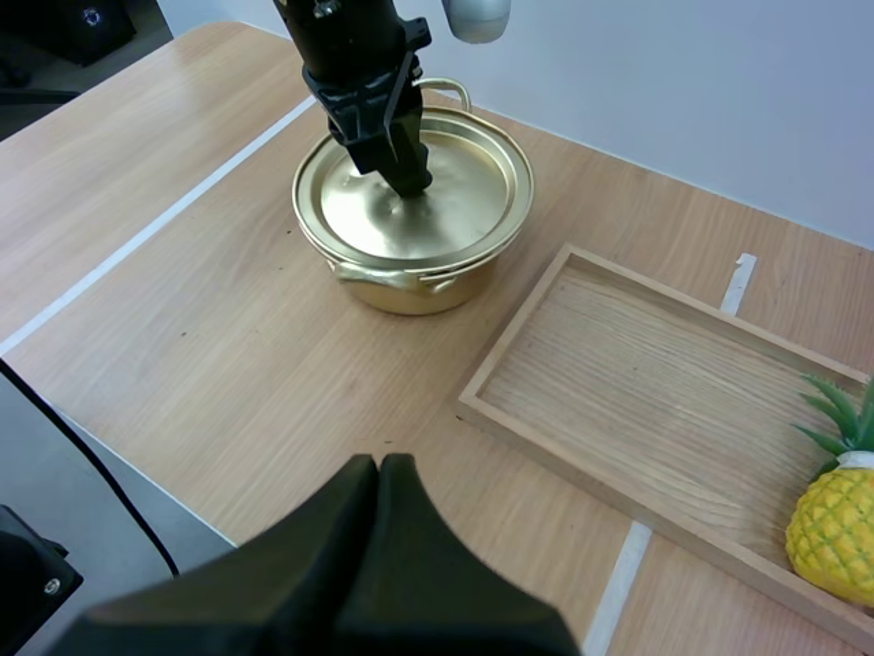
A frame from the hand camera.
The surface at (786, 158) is 5.1 centimetres above the tabletop.
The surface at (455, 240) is 7.2 centimetres above the tabletop.
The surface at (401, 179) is 9.5 centimetres above the tabletop.
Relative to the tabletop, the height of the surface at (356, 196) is 7.2 centimetres.
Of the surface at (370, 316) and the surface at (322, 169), the surface at (370, 316) is lower.
